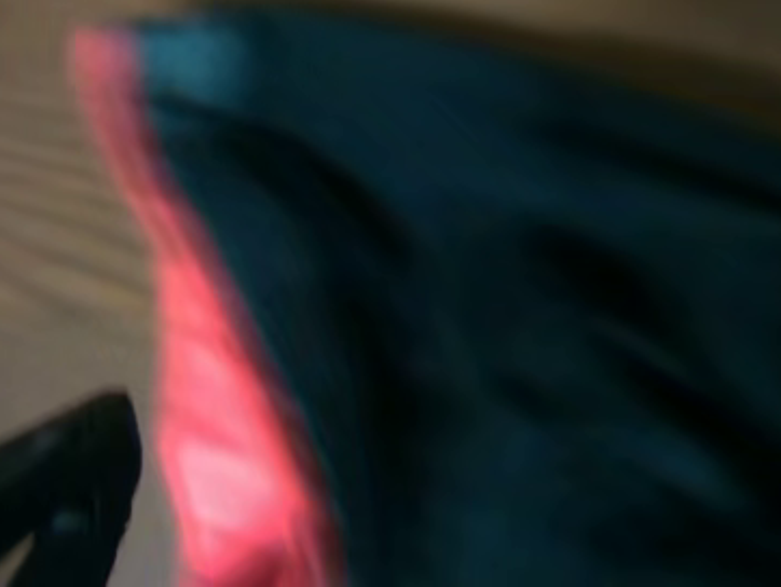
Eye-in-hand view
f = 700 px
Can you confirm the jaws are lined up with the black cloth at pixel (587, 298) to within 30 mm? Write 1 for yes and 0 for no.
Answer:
0
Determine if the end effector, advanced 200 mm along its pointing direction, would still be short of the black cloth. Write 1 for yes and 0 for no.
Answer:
0
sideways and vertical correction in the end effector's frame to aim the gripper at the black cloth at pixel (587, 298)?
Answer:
right 36 mm, down 63 mm
